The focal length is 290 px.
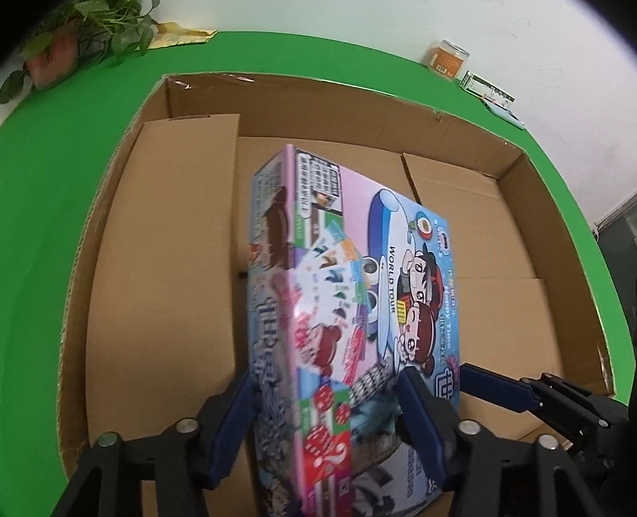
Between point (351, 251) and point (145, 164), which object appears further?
point (145, 164)

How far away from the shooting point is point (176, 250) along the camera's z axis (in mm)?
148

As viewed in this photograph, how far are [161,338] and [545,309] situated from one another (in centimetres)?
37.0

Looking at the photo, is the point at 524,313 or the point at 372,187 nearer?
the point at 372,187

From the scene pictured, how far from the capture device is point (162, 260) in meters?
0.144

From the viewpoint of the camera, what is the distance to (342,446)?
0.330 feet

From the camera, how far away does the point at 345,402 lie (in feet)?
0.352

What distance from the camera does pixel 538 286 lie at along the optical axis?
0.271 meters

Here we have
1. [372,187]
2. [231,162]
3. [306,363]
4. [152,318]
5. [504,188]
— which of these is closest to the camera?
[306,363]

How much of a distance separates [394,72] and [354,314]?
63.5cm

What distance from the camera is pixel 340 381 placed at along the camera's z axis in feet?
0.358

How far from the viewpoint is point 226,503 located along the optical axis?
9.1 cm

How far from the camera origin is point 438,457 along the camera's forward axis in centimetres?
6.4

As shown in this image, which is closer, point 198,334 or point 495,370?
point 198,334

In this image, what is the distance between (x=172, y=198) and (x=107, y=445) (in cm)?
14.6

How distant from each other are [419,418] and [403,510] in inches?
3.35

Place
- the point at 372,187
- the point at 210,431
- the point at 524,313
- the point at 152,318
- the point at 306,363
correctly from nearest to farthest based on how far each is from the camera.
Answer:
the point at 210,431, the point at 306,363, the point at 152,318, the point at 372,187, the point at 524,313

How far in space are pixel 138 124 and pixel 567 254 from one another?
17.44 inches

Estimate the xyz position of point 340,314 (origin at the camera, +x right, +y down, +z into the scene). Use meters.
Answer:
(0.009, 0.023, 0.117)

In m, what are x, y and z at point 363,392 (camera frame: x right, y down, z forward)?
(0.019, 0.058, 0.113)

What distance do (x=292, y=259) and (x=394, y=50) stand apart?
2.638 feet

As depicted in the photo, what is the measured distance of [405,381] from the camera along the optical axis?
0.346ft

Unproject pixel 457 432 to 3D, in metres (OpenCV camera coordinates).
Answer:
(0.044, 0.053, 0.070)
